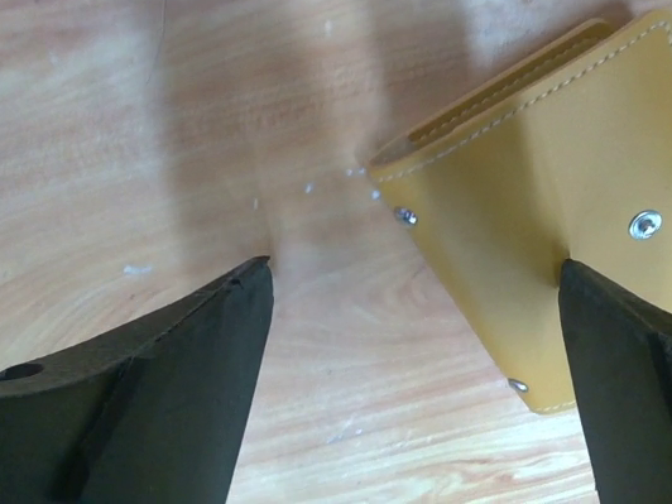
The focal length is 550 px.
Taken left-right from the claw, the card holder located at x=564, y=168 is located 3.8 centimetres to the right.
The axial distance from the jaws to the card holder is 1.4 centimetres.
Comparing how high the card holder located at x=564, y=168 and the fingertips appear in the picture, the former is higher.
